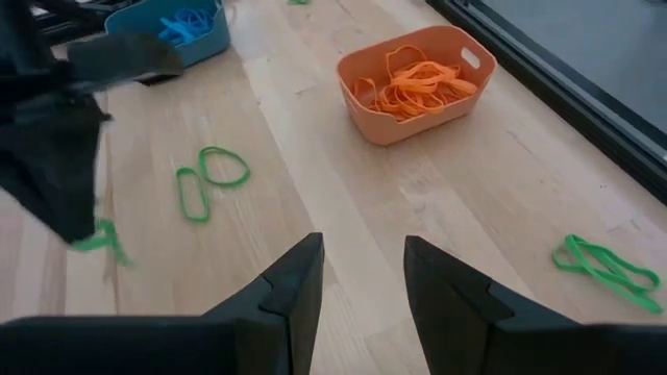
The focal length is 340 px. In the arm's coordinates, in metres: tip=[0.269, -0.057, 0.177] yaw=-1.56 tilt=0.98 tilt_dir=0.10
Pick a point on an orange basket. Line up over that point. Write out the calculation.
Orange basket: at (445, 42)
Where the gripper would land: (382, 351)
Gap right in the image ≈ 0.097 m
Gap up in the image ≈ 0.315 m
Image right, in the arm's axes = (cos(yaw), sin(yaw)) = (cos(-1.56), sin(-1.56)) = (0.011, -1.000)
Image up, in the arm's axes = (-sin(yaw), cos(yaw)) = (1.000, 0.011)
Move = gap right × image right + gap up × image up = 0.097 × (0.011, -1.000) + 0.315 × (1.000, 0.011) = (0.316, -0.094) m
Goal = tip + move = (0.269, -0.057) + (0.316, -0.094) = (0.585, -0.151) m
Length of the move = √(0.316² + (-0.094)²) = 0.330 m
Lined up already (within 0.02 m)? 0.330 ≥ 0.02, so no
